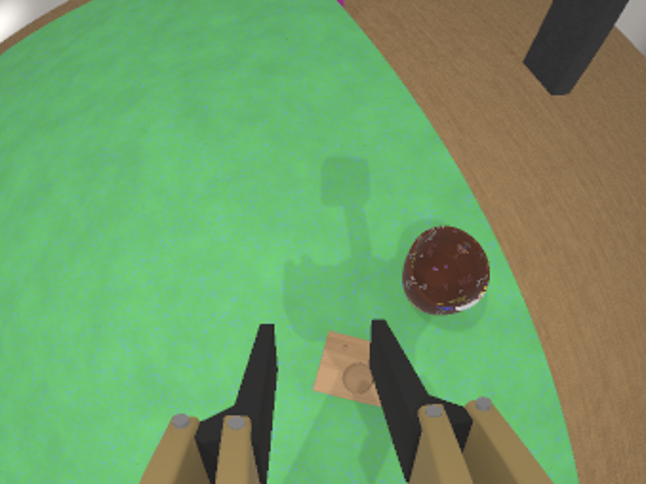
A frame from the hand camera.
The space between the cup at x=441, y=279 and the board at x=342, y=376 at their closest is 3.6 cm.
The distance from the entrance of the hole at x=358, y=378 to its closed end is 0.8 cm.
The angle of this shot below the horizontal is 67 degrees.
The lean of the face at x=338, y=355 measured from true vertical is 87 degrees.
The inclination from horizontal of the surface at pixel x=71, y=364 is 0 degrees.
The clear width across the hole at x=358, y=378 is 2.6 cm.
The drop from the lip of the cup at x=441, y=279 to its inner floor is 5.8 cm.
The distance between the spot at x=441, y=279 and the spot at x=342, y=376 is 12.7 cm.
